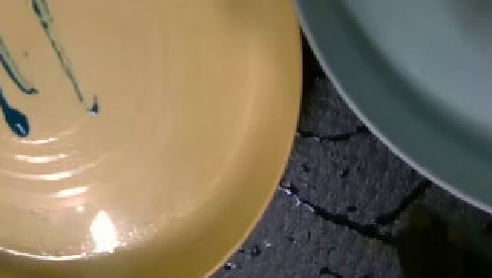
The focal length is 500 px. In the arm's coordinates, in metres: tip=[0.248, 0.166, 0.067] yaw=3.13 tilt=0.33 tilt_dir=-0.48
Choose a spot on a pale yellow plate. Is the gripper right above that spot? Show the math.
Pale yellow plate: at (17, 60)
Going straight down, the gripper lands at: (243, 128)
Error right in the picture ≈ -0.080 m
Error up in the picture ≈ 0.015 m
Picture right, in the arm's axes = (cos(yaw), sin(yaw)) = (cos(3.13), sin(3.13)) = (-1.000, 0.012)
Picture up, in the arm's axes = (-sin(yaw), cos(yaw)) = (-0.012, -1.000)
Move = error right · picture right + error up · picture up = -0.080 · (-1.000, 0.012) + 0.015 · (-0.012, -1.000) = (0.080, -0.016) m
New position = tip + move = (0.248, 0.166) + (0.080, -0.016) = (0.328, 0.150) m
Distance to move = √(0.080² + (-0.016)²) = 0.082 m
Lined up (within 0.02 m)? 0.082 ≥ 0.02, so no
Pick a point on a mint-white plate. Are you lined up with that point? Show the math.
Mint-white plate: at (491, 0)
Going straight down, the gripper lands at: (243, 128)
Error right in the picture ≈ 0.064 m
Error up in the picture ≈ 0.043 m
Picture right, in the arm's axes = (cos(yaw), sin(yaw)) = (cos(3.13), sin(3.13)) = (-1.000, 0.012)
Picture up, in the arm's axes = (-sin(yaw), cos(yaw)) = (-0.012, -1.000)
Move = error right · picture right + error up · picture up = 0.064 · (-1.000, 0.012) + 0.043 · (-0.012, -1.000) = (-0.065, -0.042) m
New position = tip + move = (0.248, 0.166) + (-0.065, -0.042) = (0.183, 0.124) m
Distance to move = √((-0.065)² + (-0.042)²) = 0.077 m
Lined up (within 0.02 m)? 0.077 ≥ 0.02, so no
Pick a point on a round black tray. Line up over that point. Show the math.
Round black tray: at (353, 237)
Going straight down, the gripper lands at: (243, 128)
Error right in the picture ≈ 0.036 m
Error up in the picture ≈ -0.041 m
Picture right, in the arm's axes = (cos(yaw), sin(yaw)) = (cos(3.13), sin(3.13)) = (-1.000, 0.012)
Picture up, in the arm's axes = (-sin(yaw), cos(yaw)) = (-0.012, -1.000)
Move = error right · picture right + error up · picture up = 0.036 · (-1.000, 0.012) + (-0.041) · (-0.012, -1.000) = (-0.036, 0.041) m
New position = tip + move = (0.248, 0.166) + (-0.036, 0.041) = (0.212, 0.207) m
Distance to move = √((-0.036)² + 0.041²) = 0.055 m
Already lined up (within 0.02 m)? 0.055 ≥ 0.02, so no
